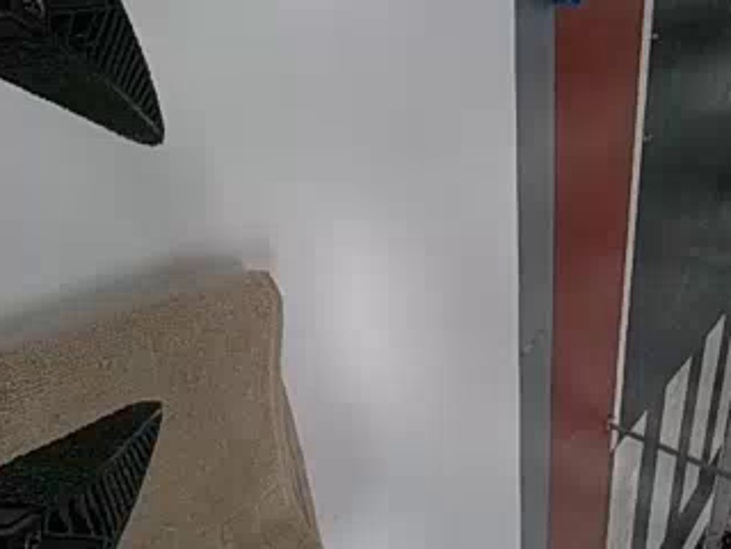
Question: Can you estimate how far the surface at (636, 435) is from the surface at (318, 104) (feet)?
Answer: 11.2

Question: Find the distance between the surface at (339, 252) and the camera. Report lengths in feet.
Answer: 1.3

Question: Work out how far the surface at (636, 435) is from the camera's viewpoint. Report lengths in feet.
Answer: 10.1

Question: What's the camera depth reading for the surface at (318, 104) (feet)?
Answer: 1.1

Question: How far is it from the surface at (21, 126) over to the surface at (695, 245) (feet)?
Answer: 14.4

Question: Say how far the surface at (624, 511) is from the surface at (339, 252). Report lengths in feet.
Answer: 14.2

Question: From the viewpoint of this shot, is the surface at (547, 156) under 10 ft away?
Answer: Yes.

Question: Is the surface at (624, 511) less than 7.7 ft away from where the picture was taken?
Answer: No.

